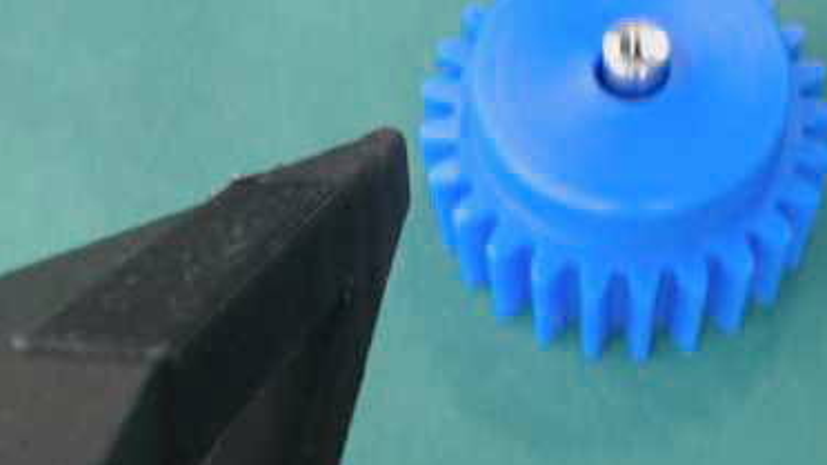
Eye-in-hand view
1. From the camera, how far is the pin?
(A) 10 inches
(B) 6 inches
A
